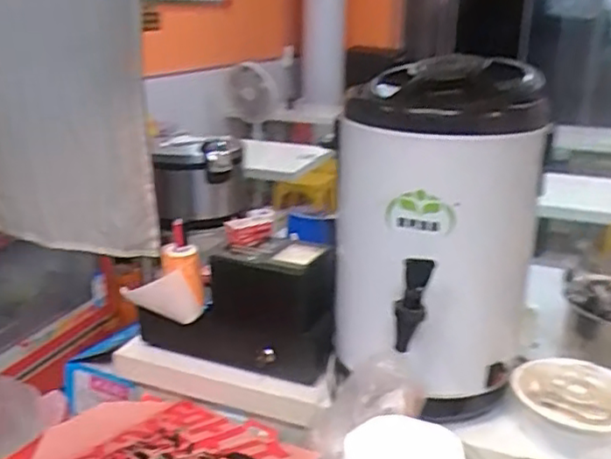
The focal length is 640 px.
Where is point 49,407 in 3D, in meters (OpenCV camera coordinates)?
(-0.471, 0.328, 1.181)

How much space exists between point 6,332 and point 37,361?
0.523 ft

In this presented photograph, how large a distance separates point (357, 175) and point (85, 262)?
2.10 metres

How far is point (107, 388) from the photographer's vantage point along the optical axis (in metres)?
1.30

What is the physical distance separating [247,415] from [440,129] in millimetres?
550

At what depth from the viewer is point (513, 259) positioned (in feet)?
3.17

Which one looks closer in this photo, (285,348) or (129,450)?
(129,450)

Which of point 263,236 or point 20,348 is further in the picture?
point 20,348

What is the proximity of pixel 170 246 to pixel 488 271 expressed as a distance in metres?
0.51

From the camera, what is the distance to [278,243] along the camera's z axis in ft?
3.73

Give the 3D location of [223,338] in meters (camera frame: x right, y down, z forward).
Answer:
(-0.135, 0.179, 1.057)

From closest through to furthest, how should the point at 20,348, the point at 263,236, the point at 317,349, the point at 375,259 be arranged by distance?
the point at 375,259, the point at 317,349, the point at 263,236, the point at 20,348

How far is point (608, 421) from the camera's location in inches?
33.47

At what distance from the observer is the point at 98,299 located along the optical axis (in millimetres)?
2628

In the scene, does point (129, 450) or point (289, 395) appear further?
point (289, 395)

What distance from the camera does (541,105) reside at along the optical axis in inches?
33.97

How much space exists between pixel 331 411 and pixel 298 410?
16.1 centimetres

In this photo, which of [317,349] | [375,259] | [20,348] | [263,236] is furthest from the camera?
[20,348]

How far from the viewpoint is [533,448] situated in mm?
906

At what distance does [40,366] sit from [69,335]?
156mm

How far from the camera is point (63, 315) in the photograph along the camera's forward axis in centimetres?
241.4

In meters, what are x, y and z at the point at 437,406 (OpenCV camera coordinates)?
(0.185, 0.249, 0.903)

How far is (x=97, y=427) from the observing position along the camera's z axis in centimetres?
102.2
